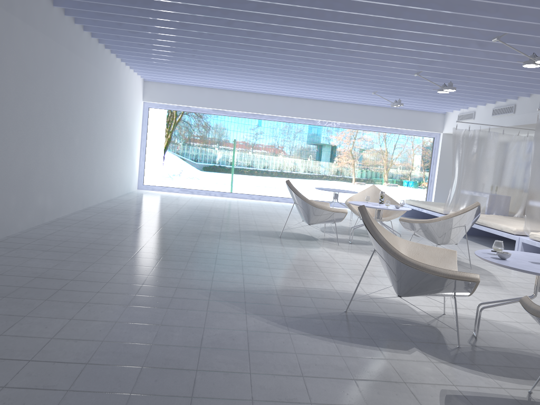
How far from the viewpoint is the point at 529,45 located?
494 centimetres

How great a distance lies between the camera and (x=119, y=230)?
548cm

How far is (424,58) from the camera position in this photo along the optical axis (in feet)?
19.5

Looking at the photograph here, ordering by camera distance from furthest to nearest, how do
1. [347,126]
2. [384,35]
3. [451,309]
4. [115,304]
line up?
1. [347,126]
2. [384,35]
3. [451,309]
4. [115,304]

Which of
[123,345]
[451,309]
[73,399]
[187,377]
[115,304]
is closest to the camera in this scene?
[73,399]

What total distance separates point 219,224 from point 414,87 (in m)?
4.18

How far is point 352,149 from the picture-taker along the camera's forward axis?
12.7 m

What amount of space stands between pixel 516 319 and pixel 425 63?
12.9 feet

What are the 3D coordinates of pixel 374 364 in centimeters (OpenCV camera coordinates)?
(54, 84, 244)

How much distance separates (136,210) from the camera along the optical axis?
735 centimetres

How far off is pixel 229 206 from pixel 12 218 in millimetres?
4811

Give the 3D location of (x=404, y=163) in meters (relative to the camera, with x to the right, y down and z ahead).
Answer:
(3.71, -1.07, 12.89)

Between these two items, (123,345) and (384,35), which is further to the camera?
(384,35)

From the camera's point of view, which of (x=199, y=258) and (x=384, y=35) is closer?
(x=199, y=258)

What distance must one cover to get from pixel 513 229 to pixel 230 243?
3881 millimetres

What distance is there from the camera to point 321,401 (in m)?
2.01

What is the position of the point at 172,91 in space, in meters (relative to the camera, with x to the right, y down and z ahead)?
(-2.19, -2.49, 10.51)

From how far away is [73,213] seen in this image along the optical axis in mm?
6377

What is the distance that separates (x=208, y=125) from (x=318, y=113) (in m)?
3.18

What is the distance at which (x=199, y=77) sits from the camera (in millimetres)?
9472

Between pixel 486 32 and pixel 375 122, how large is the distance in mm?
6040

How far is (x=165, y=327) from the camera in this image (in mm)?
2666

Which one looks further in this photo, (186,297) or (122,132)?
(122,132)
